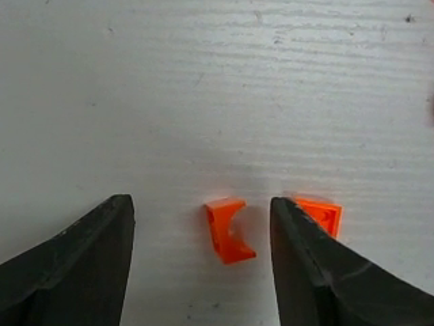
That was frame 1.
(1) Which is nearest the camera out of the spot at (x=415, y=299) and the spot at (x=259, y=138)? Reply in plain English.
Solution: The spot at (x=415, y=299) is closest.
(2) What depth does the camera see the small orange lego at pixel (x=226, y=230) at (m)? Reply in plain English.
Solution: Its depth is about 0.154 m.
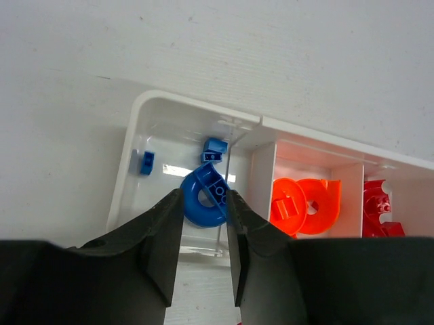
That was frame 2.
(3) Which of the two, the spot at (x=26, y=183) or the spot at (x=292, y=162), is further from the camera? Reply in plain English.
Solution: The spot at (x=292, y=162), I'd say.
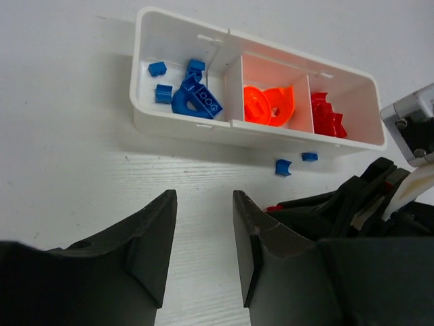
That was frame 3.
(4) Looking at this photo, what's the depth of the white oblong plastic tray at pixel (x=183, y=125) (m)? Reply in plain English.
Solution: Close to 0.225 m.
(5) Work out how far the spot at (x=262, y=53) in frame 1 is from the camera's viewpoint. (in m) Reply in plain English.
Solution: I'd say 0.160 m.
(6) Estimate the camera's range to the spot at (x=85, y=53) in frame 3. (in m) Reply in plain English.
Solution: It's roughly 0.251 m from the lens.
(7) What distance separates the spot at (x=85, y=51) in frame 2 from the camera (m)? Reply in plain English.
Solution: About 0.212 m from the camera.
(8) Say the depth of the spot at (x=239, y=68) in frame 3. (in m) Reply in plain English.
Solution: Close to 0.270 m.
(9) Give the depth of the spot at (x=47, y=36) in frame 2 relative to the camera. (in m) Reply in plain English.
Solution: 0.204 m or so.
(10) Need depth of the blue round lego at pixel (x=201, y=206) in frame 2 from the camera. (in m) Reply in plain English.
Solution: 0.209 m from the camera.
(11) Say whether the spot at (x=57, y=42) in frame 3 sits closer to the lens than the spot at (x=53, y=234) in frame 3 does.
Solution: Nope.
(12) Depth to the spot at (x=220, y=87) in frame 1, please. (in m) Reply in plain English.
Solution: About 0.159 m.
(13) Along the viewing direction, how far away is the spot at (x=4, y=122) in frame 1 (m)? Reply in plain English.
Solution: Around 0.151 m.
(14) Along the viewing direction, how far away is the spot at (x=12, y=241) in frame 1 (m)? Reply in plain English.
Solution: About 0.152 m.
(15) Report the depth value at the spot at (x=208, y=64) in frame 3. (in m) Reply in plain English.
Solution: Roughly 0.287 m.
